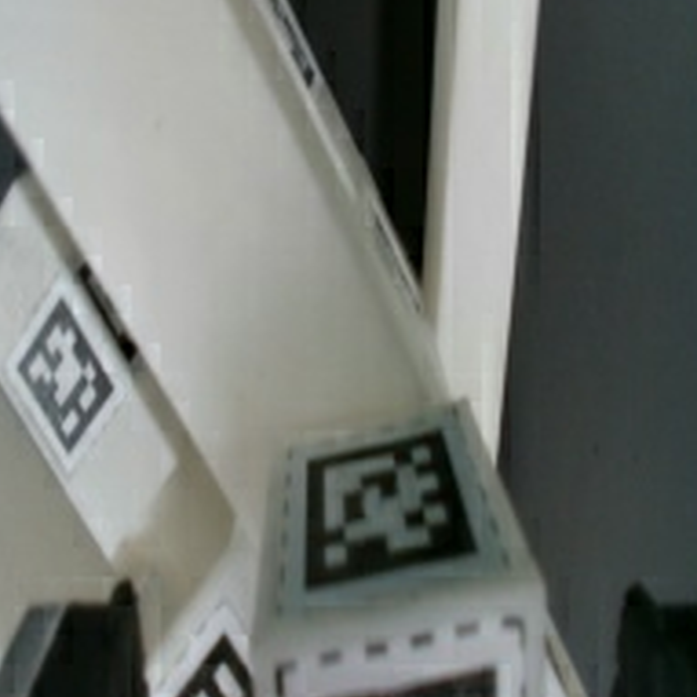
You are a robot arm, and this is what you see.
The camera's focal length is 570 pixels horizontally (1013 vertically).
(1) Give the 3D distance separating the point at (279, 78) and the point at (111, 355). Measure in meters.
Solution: Straight line: 0.091m.
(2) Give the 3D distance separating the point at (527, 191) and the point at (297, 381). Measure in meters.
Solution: Straight line: 0.117m.
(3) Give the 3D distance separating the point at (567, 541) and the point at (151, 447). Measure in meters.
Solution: Straight line: 0.140m.
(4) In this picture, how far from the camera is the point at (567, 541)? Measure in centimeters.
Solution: Estimated at 20.3cm.
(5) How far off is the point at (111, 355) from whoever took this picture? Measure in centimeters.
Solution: Approximately 15.3cm.
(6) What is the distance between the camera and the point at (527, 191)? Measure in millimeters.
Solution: About 181mm.
